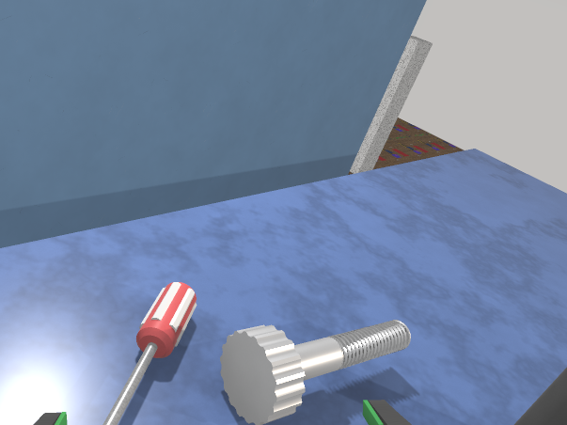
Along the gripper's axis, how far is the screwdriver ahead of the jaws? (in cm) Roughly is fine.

Estimated 10 cm.

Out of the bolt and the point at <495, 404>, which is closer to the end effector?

The bolt is closer.

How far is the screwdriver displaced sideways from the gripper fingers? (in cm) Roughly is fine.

3 cm left, approximately.

